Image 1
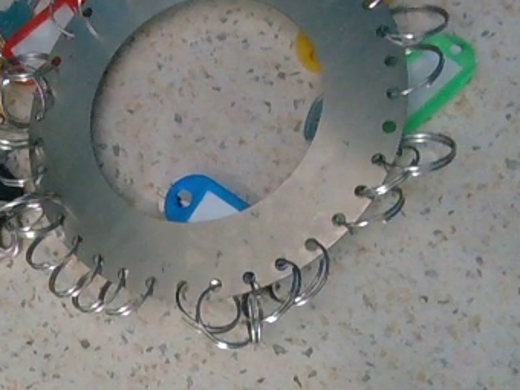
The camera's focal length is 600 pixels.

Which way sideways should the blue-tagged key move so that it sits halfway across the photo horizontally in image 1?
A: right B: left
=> A
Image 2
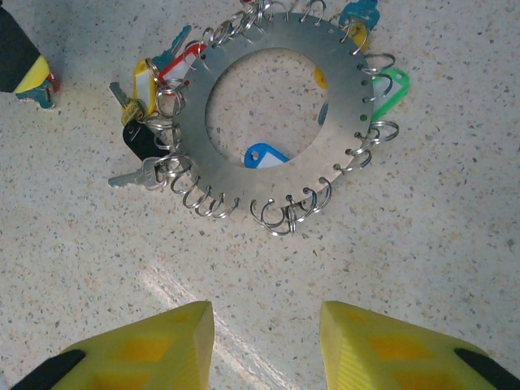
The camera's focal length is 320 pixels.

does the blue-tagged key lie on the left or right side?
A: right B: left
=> B
